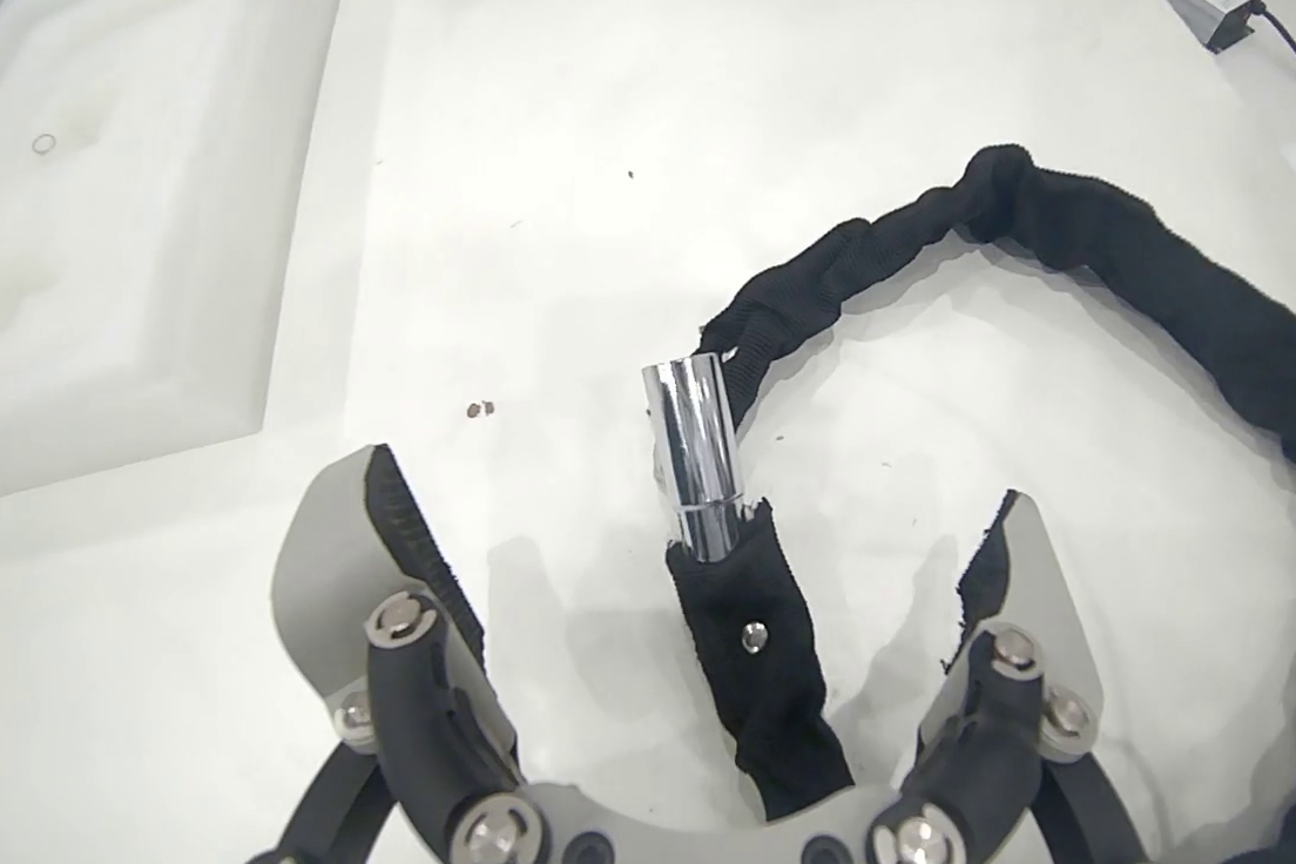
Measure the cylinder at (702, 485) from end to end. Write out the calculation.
Physical span ≈ 4.7 cm
Edge pixels: (681, 359), (715, 561)
Span in the image = √((715 - 681)² + (561 - 359)²) = 205 px
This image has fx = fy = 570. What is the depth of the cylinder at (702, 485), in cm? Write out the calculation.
Depth = focal length × physical span / span in the image = 570 × 4.7 / 205 = 13.1 cm
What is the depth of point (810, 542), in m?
0.15
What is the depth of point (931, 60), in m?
0.21
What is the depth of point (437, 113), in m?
0.23
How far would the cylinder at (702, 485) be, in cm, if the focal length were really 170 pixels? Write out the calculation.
Depth = focal length × physical span / span in the image = 170 × 4.7 / 205 = 3.9 cm
